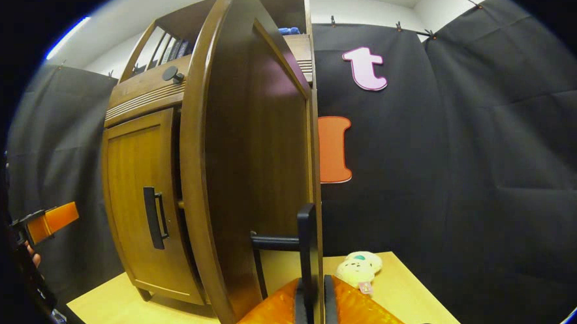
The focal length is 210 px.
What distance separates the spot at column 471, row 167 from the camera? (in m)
0.627m.
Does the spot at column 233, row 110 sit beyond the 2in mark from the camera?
Yes.
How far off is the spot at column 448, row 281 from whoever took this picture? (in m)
0.585m.
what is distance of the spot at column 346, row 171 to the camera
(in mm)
821mm.
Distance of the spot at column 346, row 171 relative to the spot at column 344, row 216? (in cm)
21.5cm.
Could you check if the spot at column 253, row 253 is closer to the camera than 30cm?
Yes.
